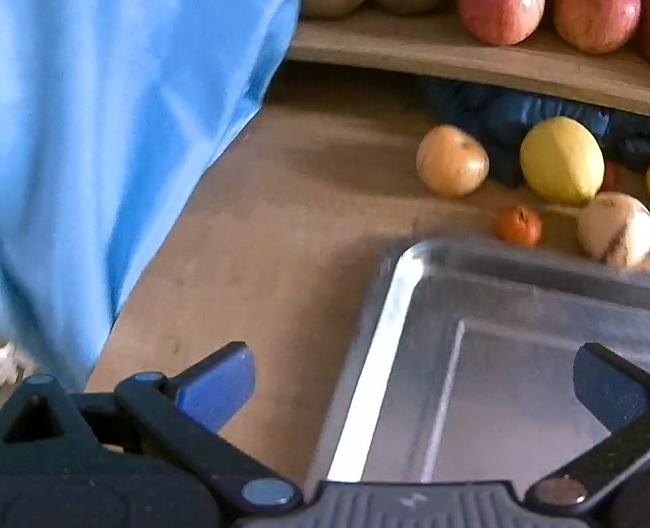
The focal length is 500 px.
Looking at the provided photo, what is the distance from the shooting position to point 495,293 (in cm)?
27.9

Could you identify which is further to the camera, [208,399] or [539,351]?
[539,351]

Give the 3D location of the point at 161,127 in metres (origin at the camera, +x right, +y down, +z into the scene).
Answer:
(-0.107, -0.084, 0.298)

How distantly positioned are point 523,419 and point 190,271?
0.22m

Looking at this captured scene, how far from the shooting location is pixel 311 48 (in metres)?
0.33

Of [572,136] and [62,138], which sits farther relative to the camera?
[572,136]

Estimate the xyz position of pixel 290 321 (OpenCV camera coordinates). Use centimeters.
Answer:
(-2.0, 3.3, 28.4)

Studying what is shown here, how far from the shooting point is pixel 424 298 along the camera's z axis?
28.2 centimetres

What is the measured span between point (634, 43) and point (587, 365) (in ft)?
1.06

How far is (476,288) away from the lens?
0.28 m

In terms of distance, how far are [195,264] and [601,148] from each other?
299 mm

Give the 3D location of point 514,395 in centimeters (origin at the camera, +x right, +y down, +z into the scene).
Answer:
(9.8, 7.1, 24.3)

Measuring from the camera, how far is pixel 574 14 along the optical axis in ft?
0.92

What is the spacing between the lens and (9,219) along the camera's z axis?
254mm

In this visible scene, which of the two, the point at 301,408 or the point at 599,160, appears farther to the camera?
the point at 599,160

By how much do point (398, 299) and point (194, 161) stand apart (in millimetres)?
156

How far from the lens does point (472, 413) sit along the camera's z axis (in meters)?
0.24

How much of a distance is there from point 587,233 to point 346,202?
0.16 m

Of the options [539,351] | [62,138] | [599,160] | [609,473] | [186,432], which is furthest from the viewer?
[599,160]

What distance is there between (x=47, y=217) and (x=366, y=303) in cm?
18.3

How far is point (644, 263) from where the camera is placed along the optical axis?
27.8 centimetres

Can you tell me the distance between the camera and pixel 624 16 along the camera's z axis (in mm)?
264

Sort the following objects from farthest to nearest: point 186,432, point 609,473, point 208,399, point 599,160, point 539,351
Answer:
point 599,160, point 539,351, point 208,399, point 186,432, point 609,473
